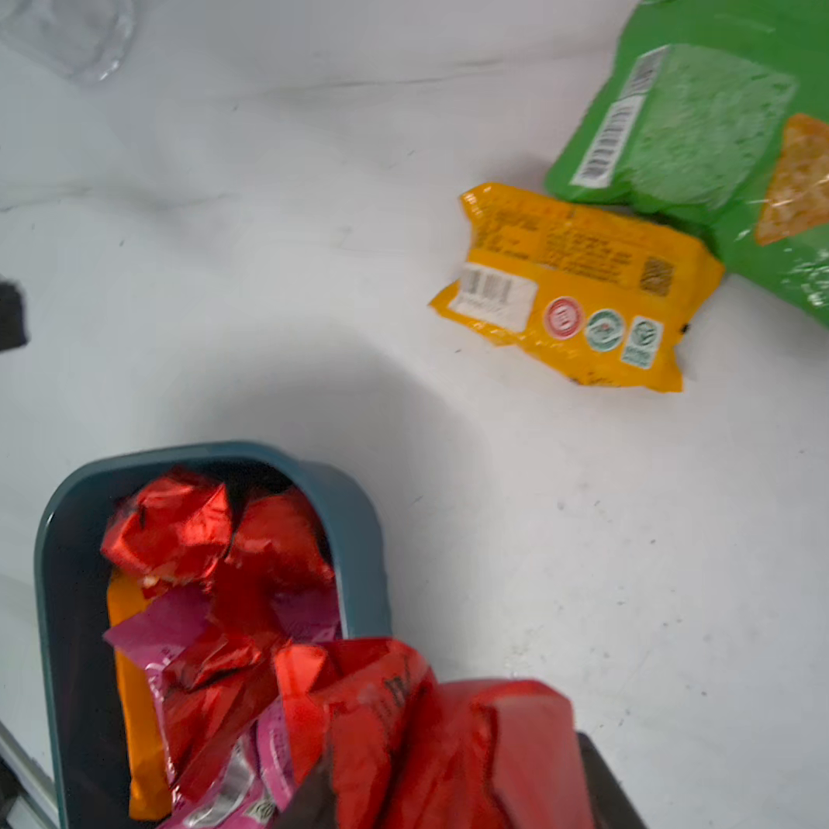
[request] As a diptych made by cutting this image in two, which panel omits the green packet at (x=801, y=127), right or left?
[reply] Left.
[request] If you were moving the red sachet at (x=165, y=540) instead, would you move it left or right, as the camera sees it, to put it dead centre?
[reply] Right.
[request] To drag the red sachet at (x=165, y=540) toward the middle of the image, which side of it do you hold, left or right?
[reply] Right.
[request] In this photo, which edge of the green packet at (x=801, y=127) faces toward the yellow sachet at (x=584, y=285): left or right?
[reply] Left.
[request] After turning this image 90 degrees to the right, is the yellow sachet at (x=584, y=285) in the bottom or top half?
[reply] Bottom.
